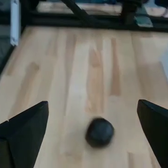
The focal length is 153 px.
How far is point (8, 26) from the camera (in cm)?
56.1
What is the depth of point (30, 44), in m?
0.49
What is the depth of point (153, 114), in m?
0.09
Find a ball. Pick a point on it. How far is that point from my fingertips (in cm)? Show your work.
Where the fingertips would meet: pixel (96, 109), depth ≈ 10.9 cm
Ball: pixel (99, 132), depth ≈ 27.2 cm
Forward = object depth - fingertip depth = 27.2 - 10.9 = 16.3 cm
Right of the fingertips ≈ 2.1 cm
Down from the fingertips ≈ 6.9 cm
Straight-line distance = √(forward² + right² + down²) = √(16.3² + 2.1² + 6.9²) = 17.8 cm
